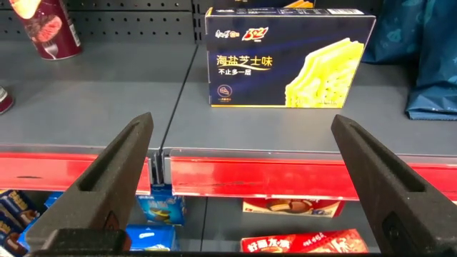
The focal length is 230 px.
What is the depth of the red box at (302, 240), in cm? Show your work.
True size ≈ 24.4 cm
Opposite edges: (241, 240), (363, 240)
Size in the image = 363 - 241 = 122 px
Depth = focal length * true size / size in the image = 230 * 24.4 / 122 = 46.0 cm
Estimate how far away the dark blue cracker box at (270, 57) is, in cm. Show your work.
True size ≈ 16.3 cm
Opposite edges: (208, 57), (360, 57)
Size in the image = 360 - 208 = 152 px
Depth = focal length * true size / size in the image = 230 * 16.3 / 152 = 24.7 cm
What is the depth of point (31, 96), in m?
0.313
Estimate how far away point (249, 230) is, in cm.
59.7
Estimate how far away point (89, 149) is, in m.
0.236
